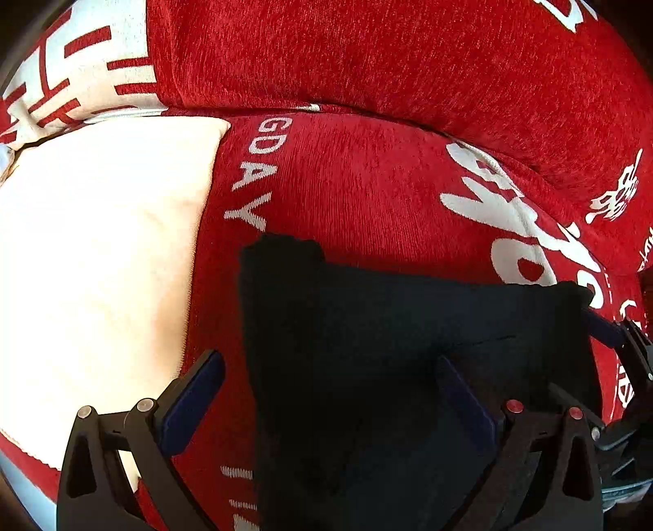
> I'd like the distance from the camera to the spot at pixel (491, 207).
21.6 centimeters
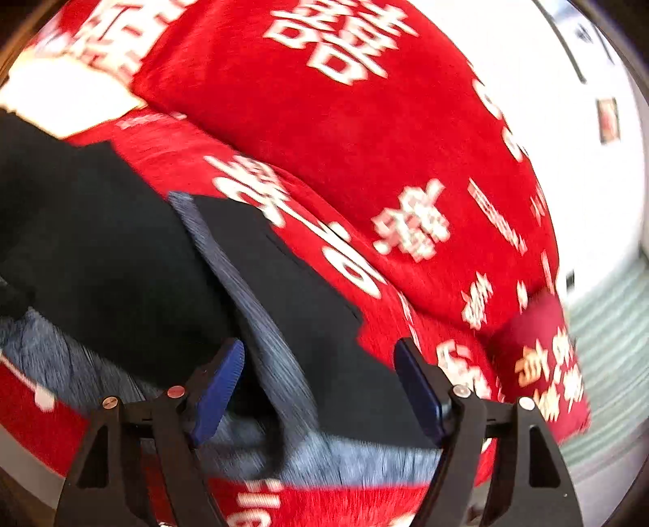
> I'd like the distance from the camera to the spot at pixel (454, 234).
57.5 centimeters
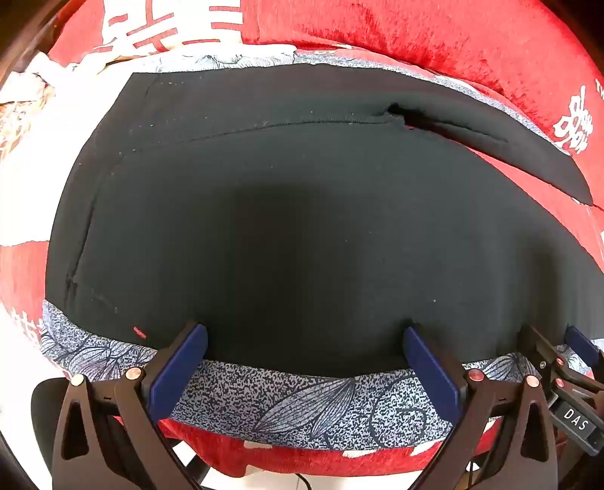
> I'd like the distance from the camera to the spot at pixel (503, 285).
17.9 centimeters
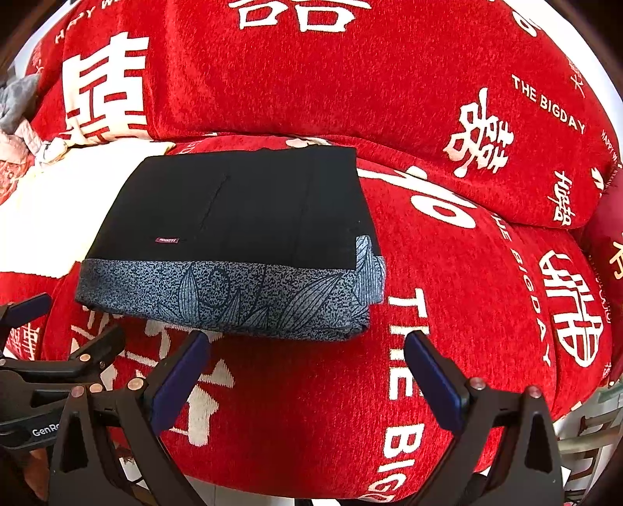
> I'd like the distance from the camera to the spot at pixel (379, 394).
18.1 centimeters
